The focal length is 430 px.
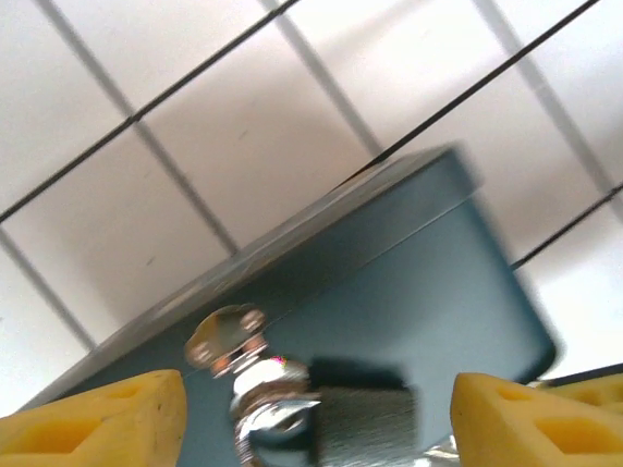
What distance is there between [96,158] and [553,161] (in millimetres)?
264

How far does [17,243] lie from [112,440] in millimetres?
225

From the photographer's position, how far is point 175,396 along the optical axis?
89mm

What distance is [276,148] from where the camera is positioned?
0.244 m

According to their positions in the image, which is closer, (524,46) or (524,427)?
(524,427)

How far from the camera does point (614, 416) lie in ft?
0.230

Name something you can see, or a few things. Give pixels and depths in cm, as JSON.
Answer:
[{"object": "padlock", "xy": [363, 435], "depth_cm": 11.6}]

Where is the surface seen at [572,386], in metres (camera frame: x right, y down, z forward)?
(0.087, 0.051, 0.143)

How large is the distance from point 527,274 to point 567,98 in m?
0.106

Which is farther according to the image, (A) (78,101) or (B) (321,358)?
(A) (78,101)

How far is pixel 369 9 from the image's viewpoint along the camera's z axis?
24.2 cm

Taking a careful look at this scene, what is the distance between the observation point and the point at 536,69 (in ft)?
0.816

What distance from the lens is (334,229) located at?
12.0cm

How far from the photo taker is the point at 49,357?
246 mm

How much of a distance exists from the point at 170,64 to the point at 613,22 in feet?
0.840

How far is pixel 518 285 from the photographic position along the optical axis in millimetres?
129

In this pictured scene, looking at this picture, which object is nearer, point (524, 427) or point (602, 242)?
point (524, 427)

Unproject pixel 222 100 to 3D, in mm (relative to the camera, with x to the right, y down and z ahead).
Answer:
(-50, -74, 241)
